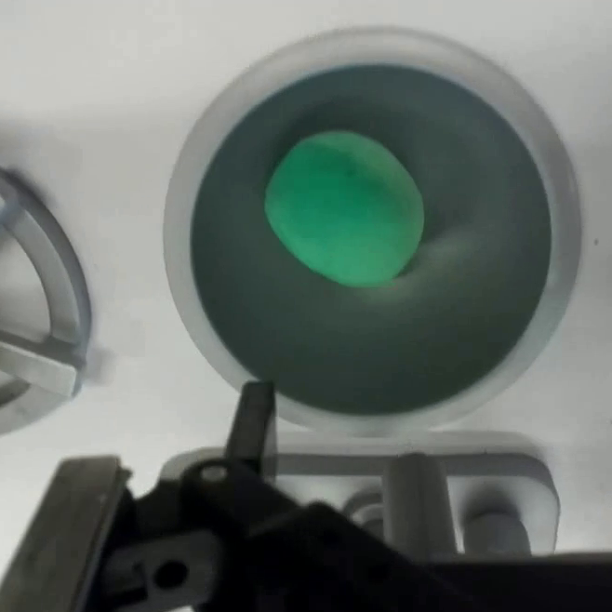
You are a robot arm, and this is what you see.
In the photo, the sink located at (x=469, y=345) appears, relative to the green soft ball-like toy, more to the right.
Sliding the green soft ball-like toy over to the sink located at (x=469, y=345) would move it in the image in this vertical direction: down.
